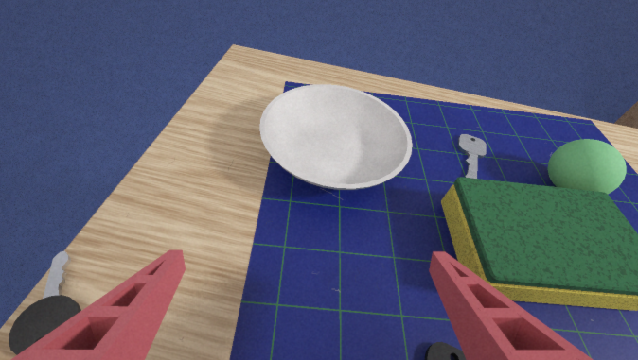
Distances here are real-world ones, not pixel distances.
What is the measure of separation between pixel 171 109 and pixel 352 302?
4.444 ft

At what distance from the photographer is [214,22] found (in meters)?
1.833

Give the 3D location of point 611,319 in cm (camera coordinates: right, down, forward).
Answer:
(15.2, 7.2, 16.9)

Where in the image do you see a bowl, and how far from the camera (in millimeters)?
[335, 136], 226 millimeters

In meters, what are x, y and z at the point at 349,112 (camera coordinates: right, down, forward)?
(0.023, -0.052, 0.237)

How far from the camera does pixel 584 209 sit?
18.1 cm

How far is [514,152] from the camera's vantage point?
24.6cm

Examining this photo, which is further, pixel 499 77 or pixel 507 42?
pixel 507 42

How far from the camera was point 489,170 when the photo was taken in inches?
9.03

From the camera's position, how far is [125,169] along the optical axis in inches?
42.19

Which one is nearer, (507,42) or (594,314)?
(594,314)

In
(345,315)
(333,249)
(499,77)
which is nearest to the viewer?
(345,315)

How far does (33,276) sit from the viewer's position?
82.3 centimetres

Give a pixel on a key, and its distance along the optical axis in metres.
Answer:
[44,309], 0.134 metres

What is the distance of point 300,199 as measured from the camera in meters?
0.191

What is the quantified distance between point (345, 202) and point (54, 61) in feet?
5.958

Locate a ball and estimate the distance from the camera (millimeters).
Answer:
(587, 166), 197 millimeters

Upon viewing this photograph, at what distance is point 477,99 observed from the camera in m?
0.289

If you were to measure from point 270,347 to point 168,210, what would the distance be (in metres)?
0.091

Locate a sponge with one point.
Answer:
[553,246]

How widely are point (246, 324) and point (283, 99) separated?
143 millimetres
